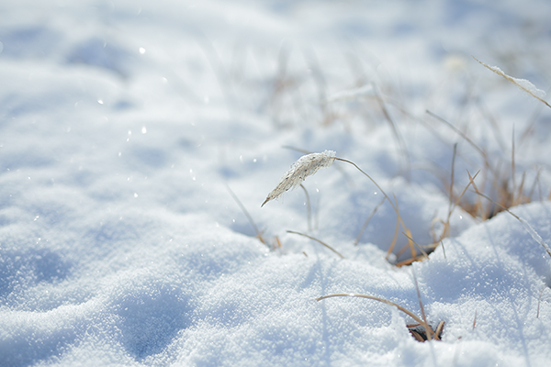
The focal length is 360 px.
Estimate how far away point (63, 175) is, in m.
0.28
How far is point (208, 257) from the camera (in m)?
0.24
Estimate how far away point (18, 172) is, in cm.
26.8
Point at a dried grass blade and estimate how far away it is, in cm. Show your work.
Position in the image: (379, 300)
Opposite edges: (316, 298), (432, 329)
Size in the image = √((432 - 316)² + (329 - 298)²) = 120 px
Physical size ≈ 6.5 cm
Depth = focal length × physical size / size in the image = 360 × 6.5 / 120 = 19.5 cm
